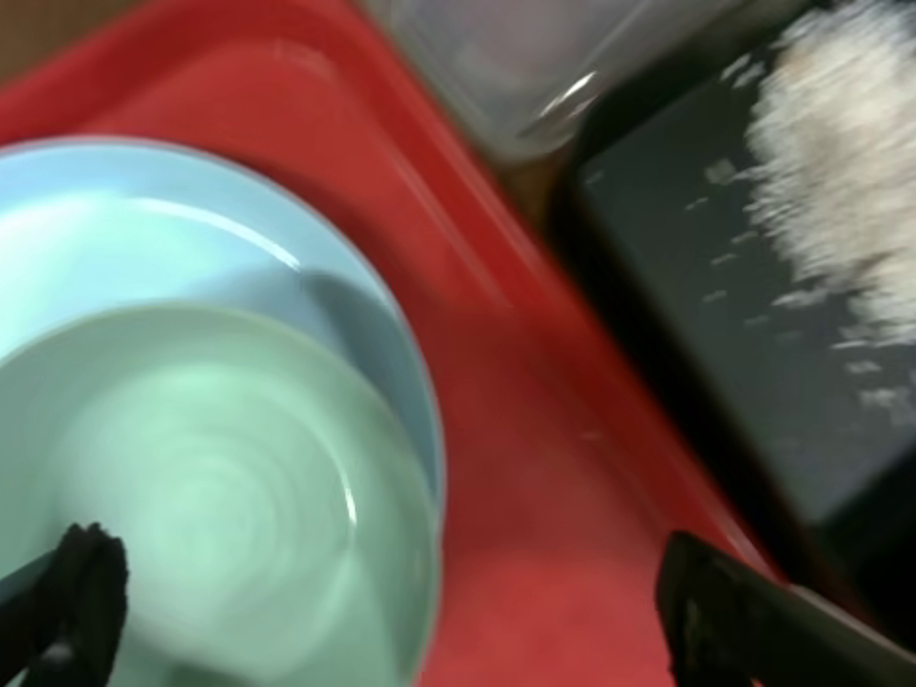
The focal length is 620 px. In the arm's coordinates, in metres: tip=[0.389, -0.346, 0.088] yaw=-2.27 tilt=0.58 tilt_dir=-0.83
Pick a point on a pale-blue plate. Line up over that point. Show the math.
Pale-blue plate: pixel (12, 212)
Spot straight below the gripper: (362, 496)
Error right in the image: about -0.102 m
Error up in the image: about 0.079 m
Image right, in the arm's axes = (cos(yaw), sin(yaw)) = (cos(-2.27), sin(-2.27)) = (-0.644, -0.765)
Image up, in the arm's axes = (-sin(yaw), cos(yaw)) = (0.765, -0.644)
Move = error right * image right + error up * image up = -0.102 * (-0.644, -0.765) + 0.079 * (0.765, -0.644) = (0.126, 0.027) m
Target = tip + move = (0.389, -0.346) + (0.126, 0.027) = (0.515, -0.319) m
Distance to move = sqrt(0.126^2 + 0.027^2) = 0.129 m
Lined up before the move (within 0.02 m)? 0.129 >= 0.02, so no
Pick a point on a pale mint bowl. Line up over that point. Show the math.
Pale mint bowl: pixel (203, 458)
Spot straight below the gripper: (362, 496)
Error right in the image: about -0.047 m
Error up in the image: about 0.009 m
Image right, in the arm's axes = (cos(yaw), sin(yaw)) = (cos(-2.27), sin(-2.27)) = (-0.644, -0.765)
Image up, in the arm's axes = (-sin(yaw), cos(yaw)) = (0.765, -0.644)
Move = error right * image right + error up * image up = -0.047 * (-0.644, -0.765) + 0.009 * (0.765, -0.644) = (0.037, 0.030) m
Target = tip + move = (0.389, -0.346) + (0.037, 0.030) = (0.426, -0.316) m
Distance to move = sqrt(0.037^2 + 0.030^2) = 0.048 m
Lined up before the move (within 0.02 m)? 0.048 >= 0.02, so no
